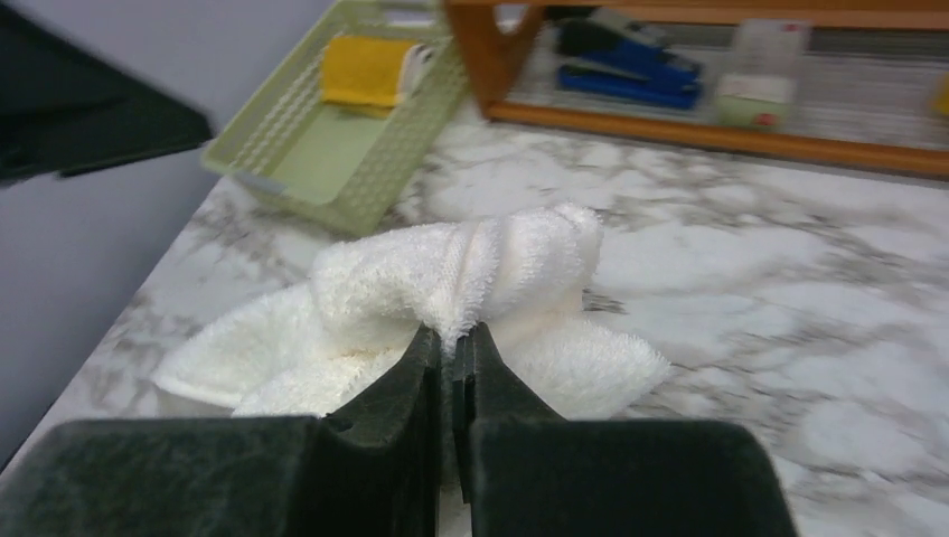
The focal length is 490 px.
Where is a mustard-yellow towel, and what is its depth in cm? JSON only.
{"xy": [364, 60], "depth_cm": 57.9}
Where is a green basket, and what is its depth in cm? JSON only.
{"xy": [325, 161], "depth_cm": 60.0}
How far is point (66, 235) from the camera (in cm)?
54.1
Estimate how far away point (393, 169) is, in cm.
50.9
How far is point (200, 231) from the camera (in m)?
0.605
